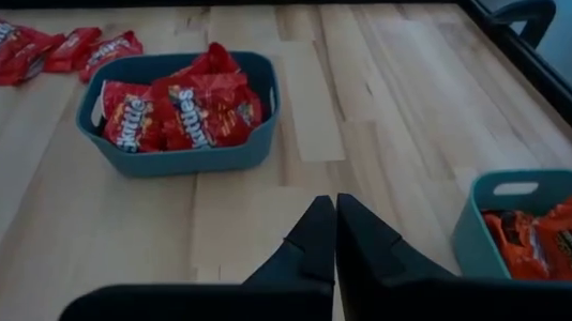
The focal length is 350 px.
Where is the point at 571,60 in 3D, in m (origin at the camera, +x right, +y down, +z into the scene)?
(1.643, -0.576, 1.935)

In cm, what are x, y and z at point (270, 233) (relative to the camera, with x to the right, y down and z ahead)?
(-1.2, 5.6, 27.0)

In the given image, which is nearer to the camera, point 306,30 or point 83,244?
point 83,244

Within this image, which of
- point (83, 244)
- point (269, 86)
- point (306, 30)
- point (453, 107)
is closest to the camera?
point (83, 244)

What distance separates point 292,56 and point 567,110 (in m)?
0.31

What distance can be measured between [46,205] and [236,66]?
0.19 metres

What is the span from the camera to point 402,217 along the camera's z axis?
28.3cm

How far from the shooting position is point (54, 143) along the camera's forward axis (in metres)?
0.32

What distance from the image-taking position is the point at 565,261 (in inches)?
8.02

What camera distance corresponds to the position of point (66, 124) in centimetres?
33.9

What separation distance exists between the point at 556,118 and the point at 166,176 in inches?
16.03

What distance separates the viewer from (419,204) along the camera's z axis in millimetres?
291

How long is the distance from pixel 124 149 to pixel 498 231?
0.916 ft

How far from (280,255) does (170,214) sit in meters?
0.23

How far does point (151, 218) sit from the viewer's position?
0.28 meters

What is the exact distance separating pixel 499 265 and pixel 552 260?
1.76 inches

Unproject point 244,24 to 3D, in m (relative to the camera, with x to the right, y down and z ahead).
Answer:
(-0.057, -0.188, 0.474)

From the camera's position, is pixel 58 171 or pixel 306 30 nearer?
pixel 58 171

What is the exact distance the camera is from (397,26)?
0.48m

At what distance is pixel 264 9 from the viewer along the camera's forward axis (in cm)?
50.3

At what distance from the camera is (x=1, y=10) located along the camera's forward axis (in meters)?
0.47

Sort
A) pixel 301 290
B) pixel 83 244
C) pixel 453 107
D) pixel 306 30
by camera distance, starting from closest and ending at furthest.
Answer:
pixel 301 290, pixel 83 244, pixel 453 107, pixel 306 30

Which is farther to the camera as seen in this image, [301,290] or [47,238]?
[47,238]
